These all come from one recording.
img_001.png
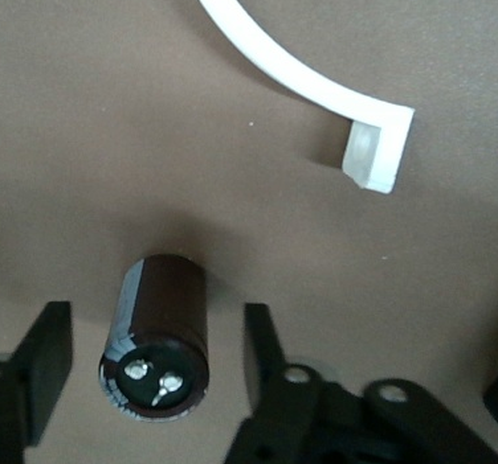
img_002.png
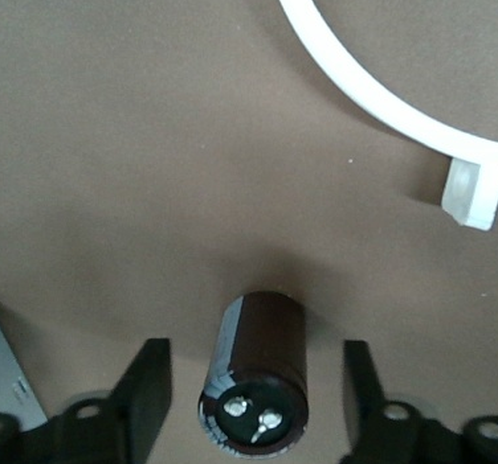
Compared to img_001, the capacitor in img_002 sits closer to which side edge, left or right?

right

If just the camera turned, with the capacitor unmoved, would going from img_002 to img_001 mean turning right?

yes

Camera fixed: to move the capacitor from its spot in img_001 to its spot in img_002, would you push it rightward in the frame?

yes

